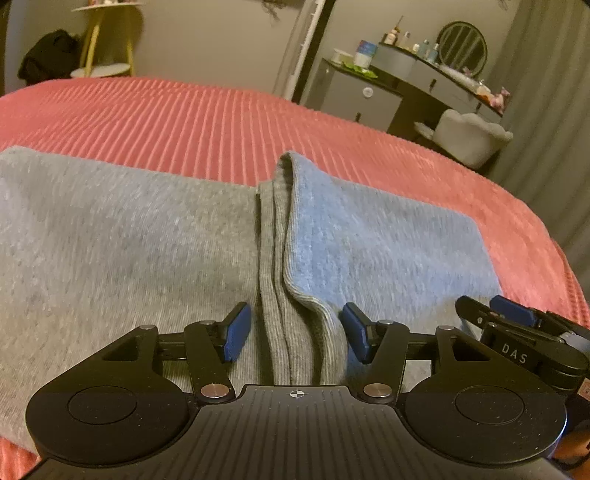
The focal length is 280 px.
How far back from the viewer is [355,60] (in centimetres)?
135.0

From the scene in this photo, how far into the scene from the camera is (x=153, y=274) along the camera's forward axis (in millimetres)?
152

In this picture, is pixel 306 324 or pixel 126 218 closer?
pixel 306 324

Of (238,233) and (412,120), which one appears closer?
(238,233)

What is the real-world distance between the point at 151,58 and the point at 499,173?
2326 mm

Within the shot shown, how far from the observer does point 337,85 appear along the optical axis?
1183 millimetres

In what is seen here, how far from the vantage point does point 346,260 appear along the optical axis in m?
0.18

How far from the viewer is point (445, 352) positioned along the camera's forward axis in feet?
0.26

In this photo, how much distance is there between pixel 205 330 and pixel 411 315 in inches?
5.59

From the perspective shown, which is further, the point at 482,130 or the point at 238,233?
the point at 482,130

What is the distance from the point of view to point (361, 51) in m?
1.32

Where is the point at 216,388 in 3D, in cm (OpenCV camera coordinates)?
(-2.2, 3.6, 6.3)

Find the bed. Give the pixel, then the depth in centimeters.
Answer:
[207, 122], 33.1 centimeters

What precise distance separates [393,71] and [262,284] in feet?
5.00

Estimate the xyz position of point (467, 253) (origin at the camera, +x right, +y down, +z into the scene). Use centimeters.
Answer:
(18.3, 0.4, 26.2)

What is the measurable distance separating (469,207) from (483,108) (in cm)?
141.2

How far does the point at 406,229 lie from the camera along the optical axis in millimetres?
247

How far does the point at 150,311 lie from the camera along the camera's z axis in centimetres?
13.9

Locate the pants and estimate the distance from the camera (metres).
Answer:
[122,240], 0.154 metres

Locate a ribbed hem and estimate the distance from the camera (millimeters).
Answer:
(284, 259), 156 millimeters
